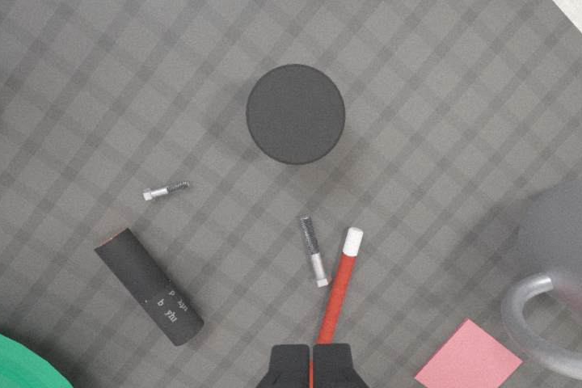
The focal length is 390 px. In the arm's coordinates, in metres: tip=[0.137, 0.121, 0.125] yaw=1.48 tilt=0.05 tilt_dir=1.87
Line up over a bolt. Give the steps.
Bolt: pixel (314, 253)
Where the gripper would land: (301, 240)
Gap right in the image ≈ 0.007 m
Gap up in the image ≈ -0.005 m
Image right, in the arm's axes = (cos(yaw), sin(yaw)) = (cos(1.48), sin(1.48)) = (0.091, 0.996)
Image up, in the arm's axes = (-sin(yaw), cos(yaw)) = (-0.996, 0.091)
Move = gap right × image right + gap up × image up = 0.007 × (0.091, 0.996) + (-0.005) × (-0.996, 0.091) = (0.006, 0.007) m
Target = tip + move = (0.137, 0.121) + (0.006, 0.007) = (0.143, 0.128) m
Distance to move = √(0.006² + 0.007²) = 0.009 m
Already lined up (within 0.02 m)? 0.009 < 0.02, so yes
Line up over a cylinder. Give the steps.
Cylinder: pixel (295, 114)
Where the gripper would land: (301, 240)
Gap right in the image ≈ -0.003 m
Gap up in the image ≈ 0.069 m
Image right, in the arm's axes = (cos(yaw), sin(yaw)) = (cos(1.48), sin(1.48)) = (0.091, 0.996)
Image up, in the arm's axes = (-sin(yaw), cos(yaw)) = (-0.996, 0.091)
Move = gap right × image right + gap up × image up = -0.003 × (0.091, 0.996) + 0.069 × (-0.996, 0.091) = (-0.069, 0.003) m
Target = tip + move = (0.137, 0.121) + (-0.069, 0.003) = (0.068, 0.124) m
Distance to move = √((-0.069)² + 0.003²) = 0.069 m
Already lined up (within 0.02 m)? 0.069 ≥ 0.02, so no
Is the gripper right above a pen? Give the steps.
Pen: pixel (339, 289)
Where the gripper would land: (301, 240)
Gap right in the image ≈ 0.020 m
Gap up in the image ≈ -0.026 m
Image right, in the arm's axes = (cos(yaw), sin(yaw)) = (cos(1.48), sin(1.48)) = (0.091, 0.996)
Image up, in the arm's axes = (-sin(yaw), cos(yaw)) = (-0.996, 0.091)
Move = gap right × image right + gap up × image up = 0.020 × (0.091, 0.996) + (-0.026) × (-0.996, 0.091) = (0.028, 0.018) m
Target = tip + move = (0.137, 0.121) + (0.028, 0.018) = (0.165, 0.139) m
Distance to move = √(0.028² + 0.018²) = 0.033 m
Lined up (within 0.02 m)? 0.033 ≥ 0.02, so no
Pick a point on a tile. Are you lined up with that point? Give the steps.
Tile: pixel (468, 360)
Where the gripper would land: (301, 240)
Gap right in the image ≈ 0.103 m
Gap up in the image ≈ -0.080 m
Image right, in the arm's axes = (cos(yaw), sin(yaw)) = (cos(1.48), sin(1.48)) = (0.091, 0.996)
Image up, in the arm's axes = (-sin(yaw), cos(yaw)) = (-0.996, 0.091)
Move = gap right × image right + gap up × image up = 0.103 × (0.091, 0.996) + (-0.080) × (-0.996, 0.091) = (0.089, 0.095) m
Target = tip + move = (0.137, 0.121) + (0.089, 0.095) = (0.226, 0.216) m
Distance to move = √(0.089² + 0.095²) = 0.130 m
Lined up (within 0.02 m)? 0.130 ≥ 0.02, so no
